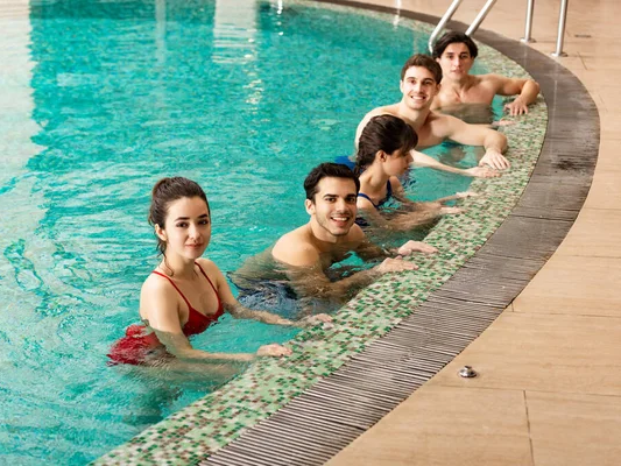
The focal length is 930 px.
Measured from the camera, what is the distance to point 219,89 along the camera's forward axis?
8641 mm

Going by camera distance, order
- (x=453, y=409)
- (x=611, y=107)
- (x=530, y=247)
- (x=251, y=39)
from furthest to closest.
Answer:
(x=251, y=39) > (x=611, y=107) > (x=530, y=247) > (x=453, y=409)

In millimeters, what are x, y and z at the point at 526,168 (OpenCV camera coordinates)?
(1313, -394, 5692)

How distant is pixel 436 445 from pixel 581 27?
9.04 m

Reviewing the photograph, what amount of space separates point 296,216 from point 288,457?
10.8ft

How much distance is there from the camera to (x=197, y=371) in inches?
145

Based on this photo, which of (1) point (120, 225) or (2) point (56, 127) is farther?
(2) point (56, 127)

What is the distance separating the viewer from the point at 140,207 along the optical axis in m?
5.93

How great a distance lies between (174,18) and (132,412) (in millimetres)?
8857

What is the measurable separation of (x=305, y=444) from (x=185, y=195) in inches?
49.3

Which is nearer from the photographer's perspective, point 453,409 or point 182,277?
point 453,409

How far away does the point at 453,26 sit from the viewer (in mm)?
10813

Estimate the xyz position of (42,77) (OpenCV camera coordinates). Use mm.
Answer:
(-2592, -1504, 8992)

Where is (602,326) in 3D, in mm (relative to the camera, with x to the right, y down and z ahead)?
(1133, 364, 3624)

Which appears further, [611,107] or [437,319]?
[611,107]

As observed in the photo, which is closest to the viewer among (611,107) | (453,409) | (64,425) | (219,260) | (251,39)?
(453,409)

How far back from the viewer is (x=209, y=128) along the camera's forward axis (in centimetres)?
756

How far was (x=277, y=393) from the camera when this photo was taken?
3161mm

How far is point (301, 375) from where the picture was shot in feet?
10.7

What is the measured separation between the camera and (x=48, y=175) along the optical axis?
21.4 ft

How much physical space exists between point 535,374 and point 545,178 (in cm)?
244

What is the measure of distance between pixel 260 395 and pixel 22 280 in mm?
2294

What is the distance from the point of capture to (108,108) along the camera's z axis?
8085 mm
